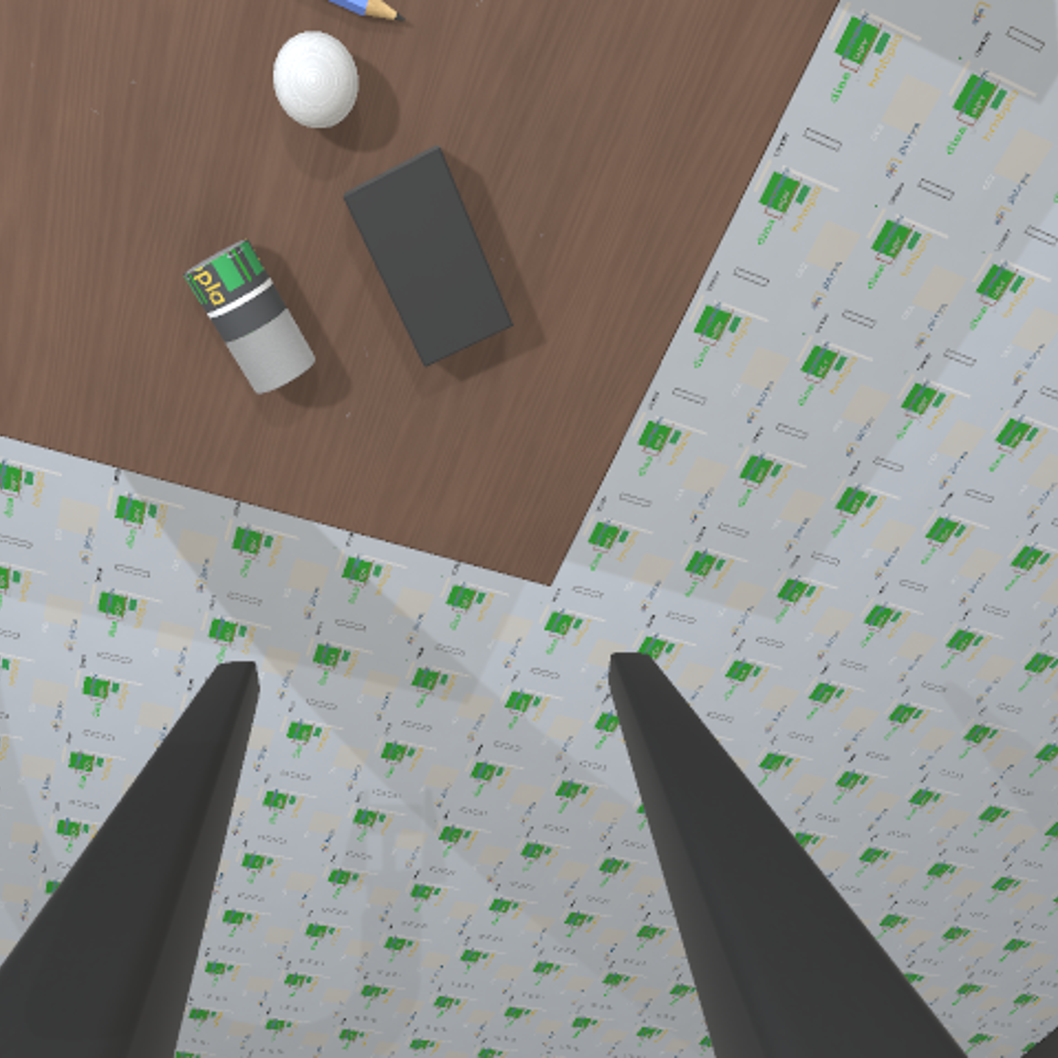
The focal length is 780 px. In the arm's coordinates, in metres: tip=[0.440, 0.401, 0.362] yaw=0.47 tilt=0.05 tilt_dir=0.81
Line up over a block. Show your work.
Block: pixel (428, 256)
Going straight down, the gripper lands at: (396, 314)
Gap right in the picture ≈ 0.015 m
Gap up in the picture ≈ 0.031 m
Picture right, in the arm's axes = (cos(yaw), sin(yaw)) = (cos(0.47), sin(0.47)) = (0.892, 0.453)
Picture up, in the arm's axes = (-sin(yaw), cos(yaw)) = (-0.453, 0.892)
Move = gap right × picture right + gap up × picture up = 0.015 × (0.892, 0.453) + 0.031 × (-0.453, 0.892) = (-0.001, 0.034) m
Goal = tip + move = (0.440, 0.401) + (-0.001, 0.034) = (0.439, 0.435) m
Distance to move = √((-0.001)² + 0.034²) = 0.034 m
Lined up before the move (within 0.02 m)? 0.034 ≥ 0.02, so no
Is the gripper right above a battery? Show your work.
Battery: pixel (250, 316)
Going straight down, the gripper lands at: (396, 314)
Gap right in the picture ≈ -0.065 m
Gap up in the picture ≈ 0.008 m
Picture right, in the arm's axes = (cos(yaw), sin(yaw)) = (cos(0.47), sin(0.47)) = (0.892, 0.453)
Picture up, in the arm's axes = (-sin(yaw), cos(yaw)) = (-0.453, 0.892)
Move = gap right × picture right + gap up × picture up = -0.065 × (0.892, 0.453) + 0.008 × (-0.453, 0.892) = (-0.062, -0.022) m
Goal = tip + move = (0.440, 0.401) + (-0.062, -0.022) = (0.378, 0.379) m
Distance to move = √((-0.062)² + (-0.022)²) = 0.066 m
Lined up (within 0.02 m)? 0.066 ≥ 0.02, so no
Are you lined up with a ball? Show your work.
Ball: pixel (316, 80)
Going straight down, the gripper lands at: (396, 314)
Gap right in the picture ≈ -0.028 m
Gap up in the picture ≈ 0.099 m
Picture right, in the arm's axes = (cos(yaw), sin(yaw)) = (cos(0.47), sin(0.47)) = (0.892, 0.453)
Picture up, in the arm's axes = (-sin(yaw), cos(yaw)) = (-0.453, 0.892)
Move = gap right × picture right + gap up × picture up = -0.028 × (0.892, 0.453) + 0.099 × (-0.453, 0.892) = (-0.070, 0.076) m
Goal = tip + move = (0.440, 0.401) + (-0.070, 0.076) = (0.370, 0.477) m
Distance to move = √((-0.070)² + 0.076²) = 0.103 m
Lined up (within 0.02 m)? 0.103 ≥ 0.02, so no
